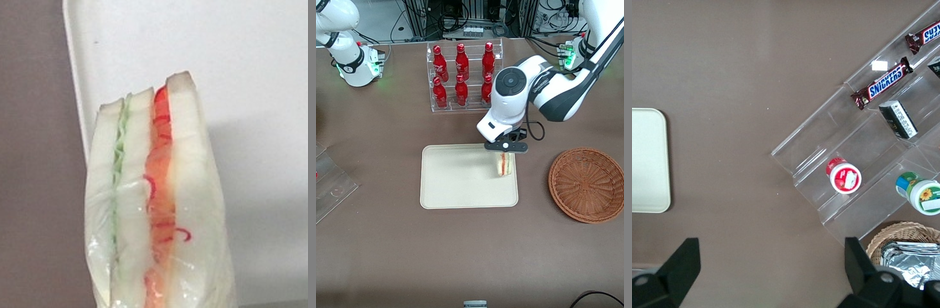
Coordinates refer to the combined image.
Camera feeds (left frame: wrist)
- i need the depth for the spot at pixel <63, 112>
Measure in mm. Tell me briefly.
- About 341 mm from the camera.
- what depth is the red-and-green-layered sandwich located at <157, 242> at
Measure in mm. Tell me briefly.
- It's 163 mm away.
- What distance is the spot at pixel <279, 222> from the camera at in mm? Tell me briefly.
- Somewhere near 329 mm.
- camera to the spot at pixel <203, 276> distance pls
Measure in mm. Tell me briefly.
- The spot at pixel <203, 276> sits about 152 mm away.
